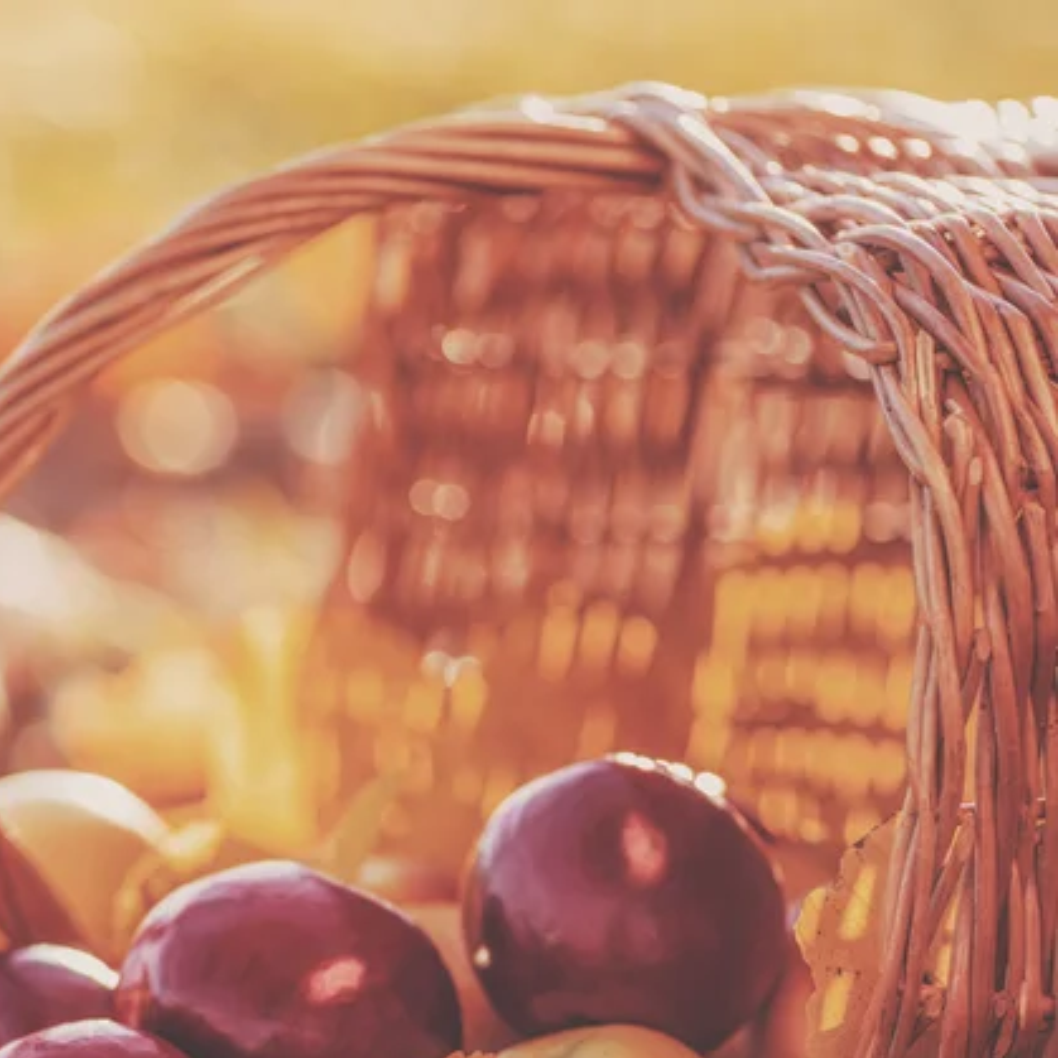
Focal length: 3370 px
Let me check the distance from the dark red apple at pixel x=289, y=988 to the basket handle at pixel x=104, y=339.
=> Looks like 15.3 centimeters.
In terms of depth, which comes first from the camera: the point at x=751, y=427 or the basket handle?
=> Going with the basket handle.
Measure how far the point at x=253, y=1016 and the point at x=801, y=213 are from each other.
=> approx 21.1 centimeters
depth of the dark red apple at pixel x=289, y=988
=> About 74.5 centimeters from the camera.
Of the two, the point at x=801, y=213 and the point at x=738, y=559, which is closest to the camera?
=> The point at x=801, y=213 is in front.
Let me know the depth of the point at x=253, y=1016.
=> Looks like 74.5 centimeters.
